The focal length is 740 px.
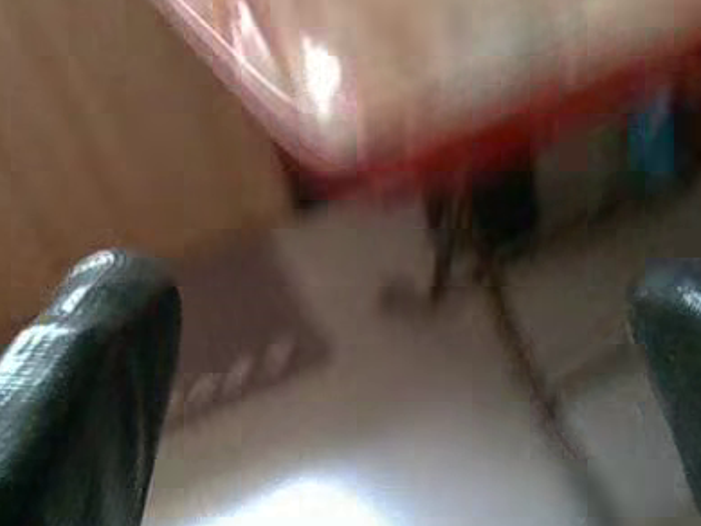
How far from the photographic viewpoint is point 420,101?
0.653ft

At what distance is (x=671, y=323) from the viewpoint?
0.092 metres

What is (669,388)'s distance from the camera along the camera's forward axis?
0.094m

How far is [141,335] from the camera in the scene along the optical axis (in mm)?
84

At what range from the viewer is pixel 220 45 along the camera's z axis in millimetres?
294

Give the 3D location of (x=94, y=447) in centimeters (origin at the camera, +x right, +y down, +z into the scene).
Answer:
(-2.4, 1.7, 7.0)

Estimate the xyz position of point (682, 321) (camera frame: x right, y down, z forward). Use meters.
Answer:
(0.041, 0.007, 0.089)

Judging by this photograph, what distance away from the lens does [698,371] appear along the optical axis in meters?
0.086

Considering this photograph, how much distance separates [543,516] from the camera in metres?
0.880

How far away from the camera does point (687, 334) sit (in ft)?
0.287

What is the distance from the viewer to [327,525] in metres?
0.948
